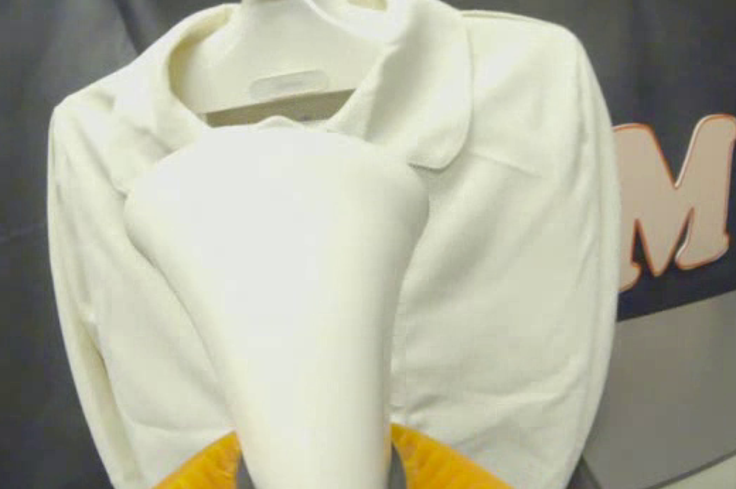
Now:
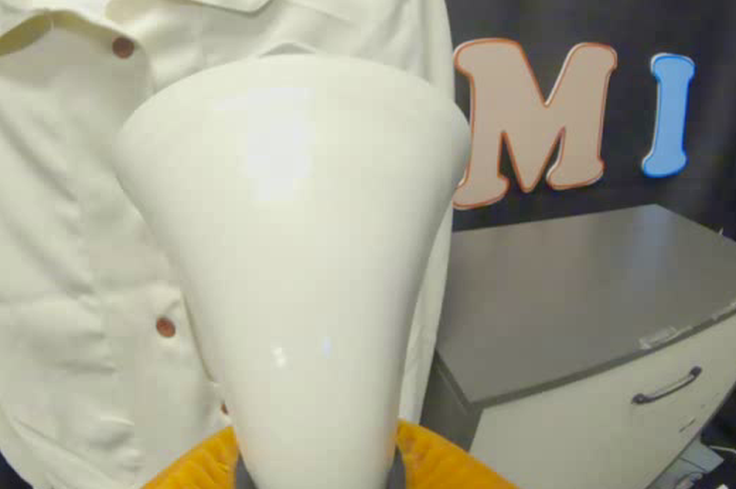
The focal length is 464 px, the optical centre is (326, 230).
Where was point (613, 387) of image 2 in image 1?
[730, 469]
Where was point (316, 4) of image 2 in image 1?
[501, 156]
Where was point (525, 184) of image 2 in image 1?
[656, 268]
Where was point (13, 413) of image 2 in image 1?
out of view
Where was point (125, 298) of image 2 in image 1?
hidden
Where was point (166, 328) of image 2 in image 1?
hidden
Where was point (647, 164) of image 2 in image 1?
out of view
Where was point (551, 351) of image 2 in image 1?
[683, 450]
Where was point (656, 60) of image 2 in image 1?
out of view
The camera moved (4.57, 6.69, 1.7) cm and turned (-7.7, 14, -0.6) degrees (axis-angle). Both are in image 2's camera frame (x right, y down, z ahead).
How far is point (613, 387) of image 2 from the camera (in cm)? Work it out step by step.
Same point in image 1: (730, 469)
Lens distortion: too large to triangulate
Estimated depth: about 34.1 cm
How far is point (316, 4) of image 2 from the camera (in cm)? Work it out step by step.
Same point in image 1: (501, 156)
Lens distortion: too large to triangulate
Estimated depth: about 24.3 cm
